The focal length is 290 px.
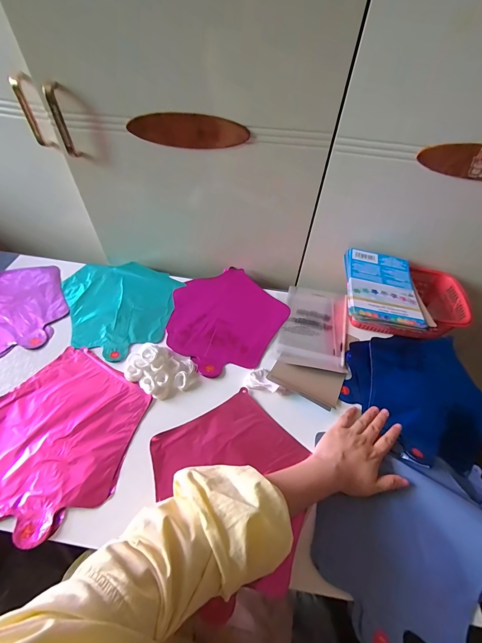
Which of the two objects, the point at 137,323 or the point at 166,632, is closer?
the point at 166,632

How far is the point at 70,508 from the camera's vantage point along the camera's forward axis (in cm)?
37.5

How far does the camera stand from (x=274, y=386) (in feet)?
1.56

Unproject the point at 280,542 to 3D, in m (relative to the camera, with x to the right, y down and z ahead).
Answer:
(0.038, 0.213, 0.281)

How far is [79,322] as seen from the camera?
0.56m

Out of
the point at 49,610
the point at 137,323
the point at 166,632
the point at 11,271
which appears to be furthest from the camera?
the point at 11,271

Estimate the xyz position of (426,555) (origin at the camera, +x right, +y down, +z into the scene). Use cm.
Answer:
(23.2, 29.2, 36.4)

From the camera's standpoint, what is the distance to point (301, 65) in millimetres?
580

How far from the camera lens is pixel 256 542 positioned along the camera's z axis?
0.893 ft

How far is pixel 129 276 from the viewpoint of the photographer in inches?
25.71

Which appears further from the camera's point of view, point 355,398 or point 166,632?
point 355,398

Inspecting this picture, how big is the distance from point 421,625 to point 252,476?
0.26 metres

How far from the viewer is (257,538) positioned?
273mm

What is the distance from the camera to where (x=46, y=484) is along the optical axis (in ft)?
1.27

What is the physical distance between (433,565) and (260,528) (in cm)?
25.5

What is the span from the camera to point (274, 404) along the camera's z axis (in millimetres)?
472

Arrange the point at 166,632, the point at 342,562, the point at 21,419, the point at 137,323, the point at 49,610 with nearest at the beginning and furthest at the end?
the point at 49,610
the point at 166,632
the point at 342,562
the point at 21,419
the point at 137,323

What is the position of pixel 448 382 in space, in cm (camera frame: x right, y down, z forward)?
(37.6, 11.0, 52.7)

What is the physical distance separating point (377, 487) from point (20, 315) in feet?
2.22

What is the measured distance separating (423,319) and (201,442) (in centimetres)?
40.3

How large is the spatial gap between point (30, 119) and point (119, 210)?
200 mm

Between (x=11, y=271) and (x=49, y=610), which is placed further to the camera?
(x=11, y=271)

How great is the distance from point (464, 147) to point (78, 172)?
0.65 m
